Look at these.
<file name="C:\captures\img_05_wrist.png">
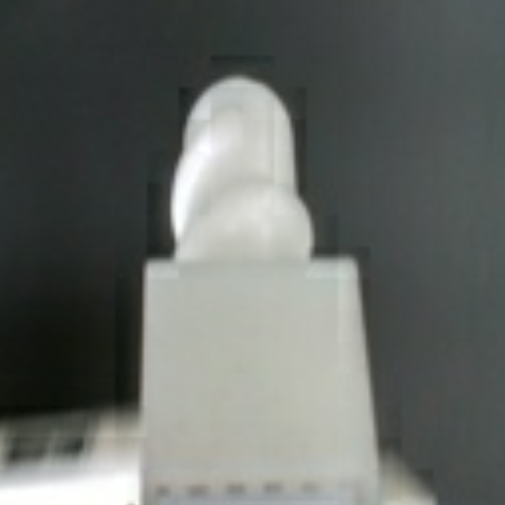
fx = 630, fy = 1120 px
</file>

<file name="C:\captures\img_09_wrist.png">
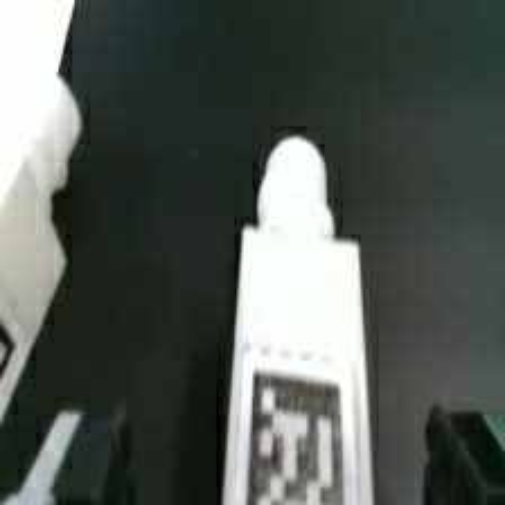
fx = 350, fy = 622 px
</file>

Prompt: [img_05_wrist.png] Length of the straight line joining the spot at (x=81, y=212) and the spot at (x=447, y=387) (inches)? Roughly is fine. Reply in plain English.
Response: Roughly 5 inches in a straight line.

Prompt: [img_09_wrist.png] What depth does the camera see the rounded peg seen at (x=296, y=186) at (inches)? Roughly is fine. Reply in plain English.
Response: Close to 4 inches.

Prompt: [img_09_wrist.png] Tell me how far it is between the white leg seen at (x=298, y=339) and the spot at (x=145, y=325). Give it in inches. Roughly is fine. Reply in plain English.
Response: Roughly 2 inches.

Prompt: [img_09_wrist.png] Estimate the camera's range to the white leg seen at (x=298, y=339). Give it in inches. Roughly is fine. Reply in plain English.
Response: It's 3 inches away.

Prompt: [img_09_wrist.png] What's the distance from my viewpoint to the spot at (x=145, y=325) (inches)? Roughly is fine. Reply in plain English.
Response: That's 5 inches.

